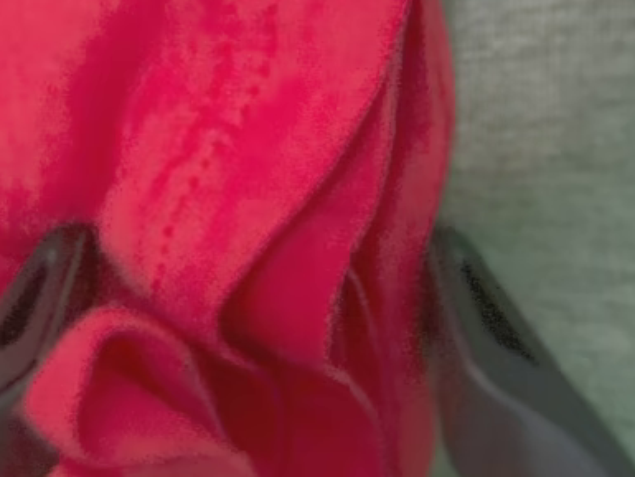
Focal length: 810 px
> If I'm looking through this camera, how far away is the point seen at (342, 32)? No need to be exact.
The range from the camera to the point seen at (342, 32) is 9 cm.
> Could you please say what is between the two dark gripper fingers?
Red cloth.
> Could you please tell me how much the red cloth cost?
Sorry, the photo can't tell that.
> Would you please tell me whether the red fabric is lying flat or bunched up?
It is bunched up in folds.
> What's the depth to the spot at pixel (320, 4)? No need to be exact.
Looking through the camera, the spot at pixel (320, 4) is about 9 cm away.
